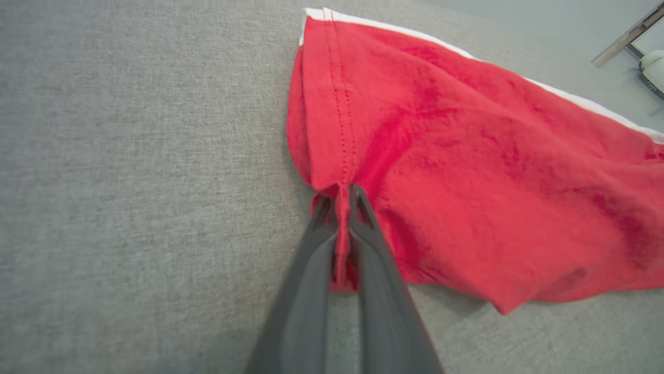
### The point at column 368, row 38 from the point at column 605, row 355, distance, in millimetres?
around 221 mm

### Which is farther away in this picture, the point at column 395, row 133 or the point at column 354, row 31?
the point at column 354, row 31

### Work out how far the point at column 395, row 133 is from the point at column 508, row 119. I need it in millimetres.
around 59 mm

